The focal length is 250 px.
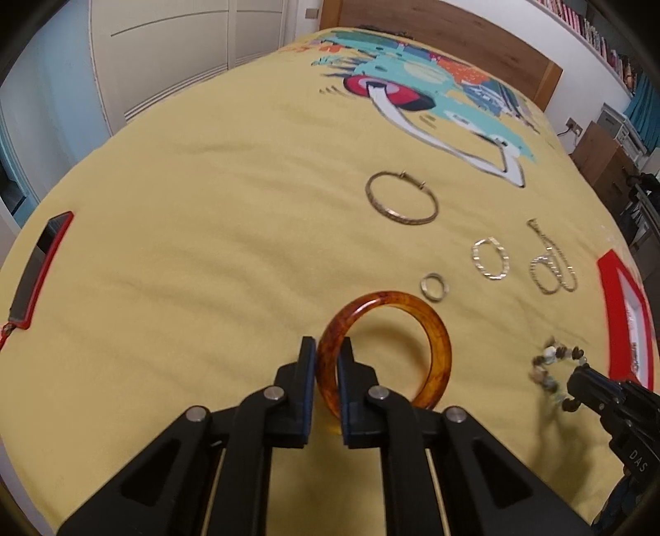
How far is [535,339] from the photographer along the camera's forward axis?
15.6 cm

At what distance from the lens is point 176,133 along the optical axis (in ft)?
0.867

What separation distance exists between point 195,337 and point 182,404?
4.2cm

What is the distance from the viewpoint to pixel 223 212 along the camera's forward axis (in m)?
0.186

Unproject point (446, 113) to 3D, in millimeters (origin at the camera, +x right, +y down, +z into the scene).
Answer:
(220, -304, 356)

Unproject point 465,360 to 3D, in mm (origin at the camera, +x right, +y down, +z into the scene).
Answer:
(93, 55, 145)

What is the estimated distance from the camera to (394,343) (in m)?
0.147

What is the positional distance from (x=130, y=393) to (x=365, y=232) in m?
0.201

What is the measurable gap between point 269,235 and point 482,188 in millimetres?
243

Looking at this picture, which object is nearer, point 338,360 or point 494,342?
point 338,360

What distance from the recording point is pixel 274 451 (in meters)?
0.110

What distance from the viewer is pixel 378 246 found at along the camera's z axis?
0.599 feet

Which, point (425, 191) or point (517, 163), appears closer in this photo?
point (425, 191)

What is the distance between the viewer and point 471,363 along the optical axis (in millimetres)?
144

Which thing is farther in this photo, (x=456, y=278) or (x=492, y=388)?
(x=456, y=278)

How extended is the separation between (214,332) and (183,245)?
0.247 feet

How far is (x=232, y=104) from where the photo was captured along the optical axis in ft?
1.025

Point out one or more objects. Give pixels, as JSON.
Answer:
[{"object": "amber bangle", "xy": [437, 342]}, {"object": "red-cased phone", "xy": [39, 264]}, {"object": "thin metal bangle", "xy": [402, 202]}, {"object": "small ring", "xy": [433, 286]}, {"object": "twisted hoop", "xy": [489, 259]}]
